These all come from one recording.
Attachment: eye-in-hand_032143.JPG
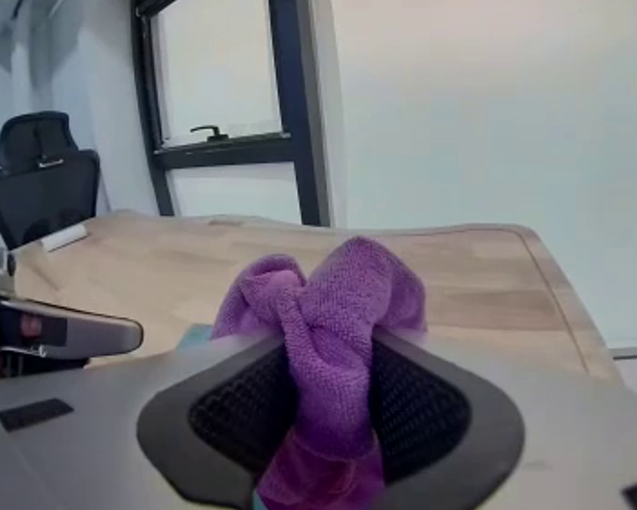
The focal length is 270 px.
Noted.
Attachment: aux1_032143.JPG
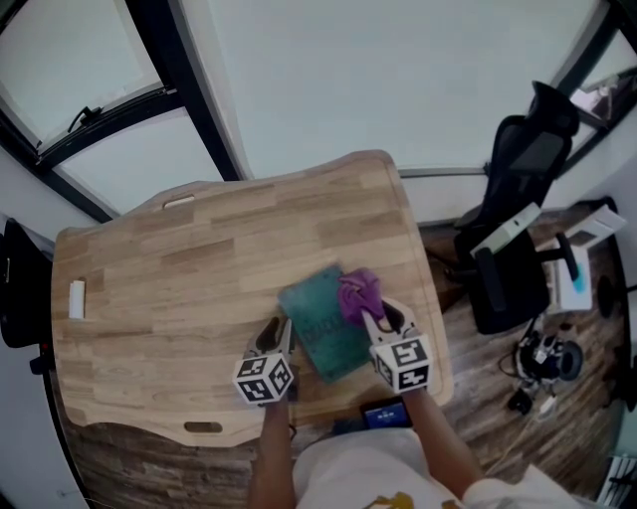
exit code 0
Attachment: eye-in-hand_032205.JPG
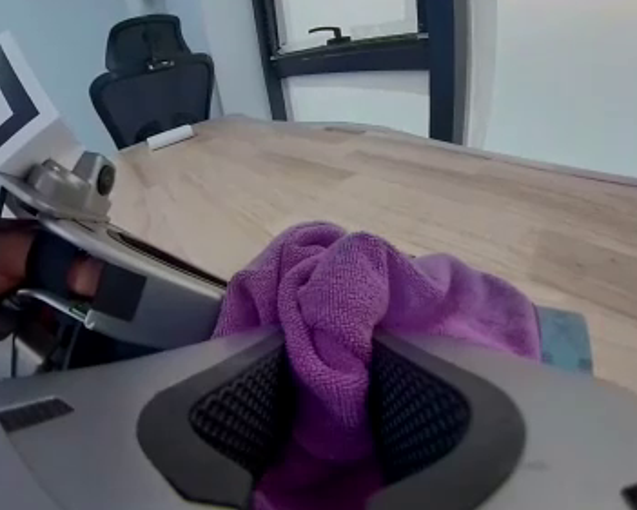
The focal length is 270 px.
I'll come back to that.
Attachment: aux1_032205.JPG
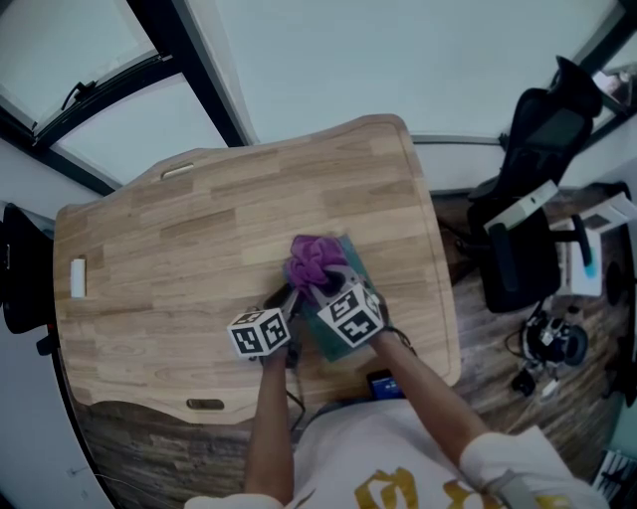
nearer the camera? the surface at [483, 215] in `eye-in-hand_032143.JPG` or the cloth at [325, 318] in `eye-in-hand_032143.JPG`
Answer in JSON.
{"result": "cloth at [325, 318] in `eye-in-hand_032143.JPG`"}
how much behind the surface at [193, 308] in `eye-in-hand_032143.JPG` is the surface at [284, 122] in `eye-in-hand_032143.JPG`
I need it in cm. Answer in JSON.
{"result_cm": 44.9}
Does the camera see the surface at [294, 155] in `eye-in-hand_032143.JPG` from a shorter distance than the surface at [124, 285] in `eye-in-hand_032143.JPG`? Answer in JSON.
{"result": false}
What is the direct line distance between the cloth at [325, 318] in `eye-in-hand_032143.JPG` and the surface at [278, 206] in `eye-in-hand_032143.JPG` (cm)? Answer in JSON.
{"result_cm": 99.4}
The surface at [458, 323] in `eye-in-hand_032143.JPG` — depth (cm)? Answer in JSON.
{"result_cm": 27.6}
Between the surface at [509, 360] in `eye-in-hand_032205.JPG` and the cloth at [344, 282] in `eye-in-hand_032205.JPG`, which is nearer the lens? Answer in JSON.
{"result": "surface at [509, 360] in `eye-in-hand_032205.JPG`"}
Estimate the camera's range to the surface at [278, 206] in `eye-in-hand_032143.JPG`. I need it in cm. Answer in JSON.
{"result_cm": 105.1}
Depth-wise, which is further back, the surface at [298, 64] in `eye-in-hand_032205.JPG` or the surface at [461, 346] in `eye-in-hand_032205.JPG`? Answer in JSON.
{"result": "surface at [298, 64] in `eye-in-hand_032205.JPG`"}
